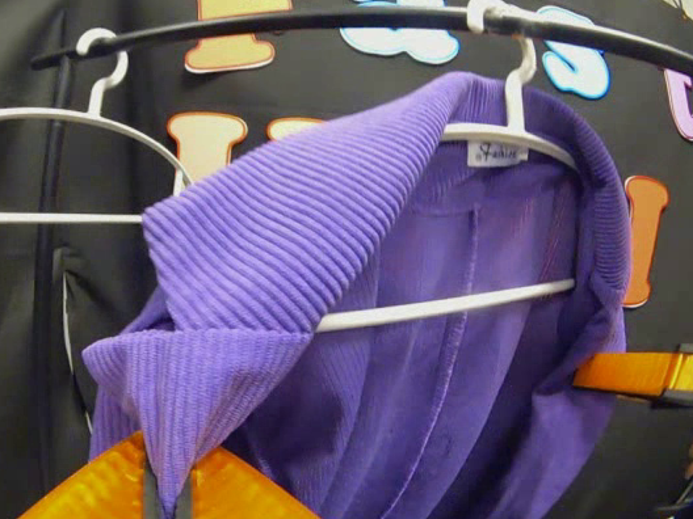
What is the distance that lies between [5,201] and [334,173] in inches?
29.80

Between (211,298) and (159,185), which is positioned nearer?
(211,298)

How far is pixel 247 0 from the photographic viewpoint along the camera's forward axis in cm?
67.8

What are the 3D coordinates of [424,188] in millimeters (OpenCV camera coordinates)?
(40, -37, 200)

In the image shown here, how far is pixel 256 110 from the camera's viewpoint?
2.311ft

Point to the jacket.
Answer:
[436,374]

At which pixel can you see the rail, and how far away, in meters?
(253,26), 0.236 meters

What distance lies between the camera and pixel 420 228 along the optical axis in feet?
0.689

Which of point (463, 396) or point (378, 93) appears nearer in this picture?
point (463, 396)

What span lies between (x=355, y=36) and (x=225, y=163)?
0.377 meters

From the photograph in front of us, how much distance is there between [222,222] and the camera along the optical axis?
115 millimetres

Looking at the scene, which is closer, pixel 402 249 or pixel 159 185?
pixel 402 249

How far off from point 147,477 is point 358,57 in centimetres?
78.2

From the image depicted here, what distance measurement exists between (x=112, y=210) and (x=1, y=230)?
9.51 inches

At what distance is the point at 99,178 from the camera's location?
0.733m

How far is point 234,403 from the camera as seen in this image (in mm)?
107

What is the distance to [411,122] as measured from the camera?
0.150 meters

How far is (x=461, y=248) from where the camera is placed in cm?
23.2

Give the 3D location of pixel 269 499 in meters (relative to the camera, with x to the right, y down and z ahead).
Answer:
(-0.013, 0.071, 0.093)
